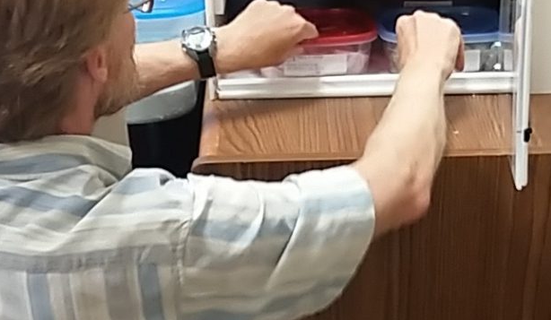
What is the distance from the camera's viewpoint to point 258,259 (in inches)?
36.3

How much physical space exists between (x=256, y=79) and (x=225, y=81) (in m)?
0.04

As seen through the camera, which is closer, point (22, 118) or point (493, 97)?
point (22, 118)

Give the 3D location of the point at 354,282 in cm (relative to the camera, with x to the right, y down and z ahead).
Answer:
(9, 13, 134)

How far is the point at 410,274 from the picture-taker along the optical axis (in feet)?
4.38

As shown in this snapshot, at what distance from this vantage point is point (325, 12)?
160 centimetres

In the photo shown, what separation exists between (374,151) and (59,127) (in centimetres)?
26

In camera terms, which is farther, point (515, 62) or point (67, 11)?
point (515, 62)

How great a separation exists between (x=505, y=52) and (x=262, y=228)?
640 mm

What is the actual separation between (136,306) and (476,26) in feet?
2.52

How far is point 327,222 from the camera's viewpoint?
0.93 m

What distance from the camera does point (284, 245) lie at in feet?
3.04

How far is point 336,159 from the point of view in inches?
51.0

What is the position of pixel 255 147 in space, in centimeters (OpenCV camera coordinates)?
(-2, -1, 133)

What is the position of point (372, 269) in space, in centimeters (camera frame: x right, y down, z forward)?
(11, 12, 133)

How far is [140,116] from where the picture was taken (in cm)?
154

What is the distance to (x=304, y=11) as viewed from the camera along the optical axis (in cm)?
162

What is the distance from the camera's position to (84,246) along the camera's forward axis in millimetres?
893

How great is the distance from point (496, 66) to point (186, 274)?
2.28 ft

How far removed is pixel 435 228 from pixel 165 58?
35 cm

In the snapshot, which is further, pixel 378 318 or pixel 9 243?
pixel 378 318
